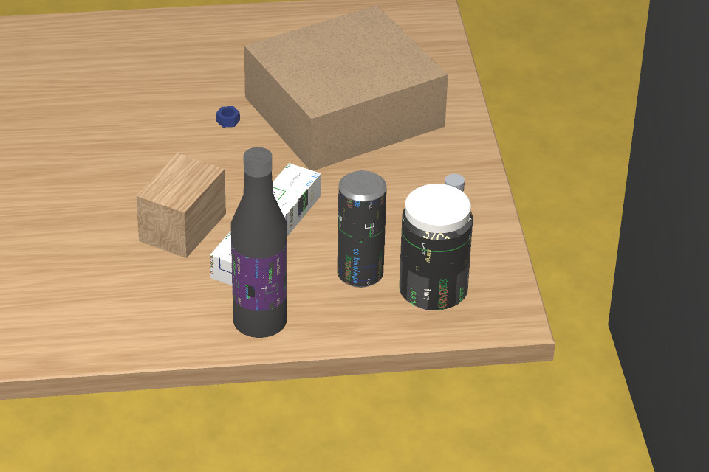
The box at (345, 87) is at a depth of 8.4ft.
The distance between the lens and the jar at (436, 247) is 7.6ft.
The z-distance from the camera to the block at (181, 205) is 7.9ft.
